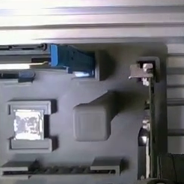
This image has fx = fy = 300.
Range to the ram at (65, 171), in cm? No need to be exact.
38 cm, roughly.

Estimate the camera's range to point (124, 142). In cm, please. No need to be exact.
I'd say 38 cm.

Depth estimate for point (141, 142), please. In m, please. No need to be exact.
The depth is 0.30 m.

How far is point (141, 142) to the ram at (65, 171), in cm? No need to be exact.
They're about 12 cm apart.

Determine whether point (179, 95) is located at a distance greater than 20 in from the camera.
Nope.

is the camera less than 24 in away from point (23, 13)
Yep.

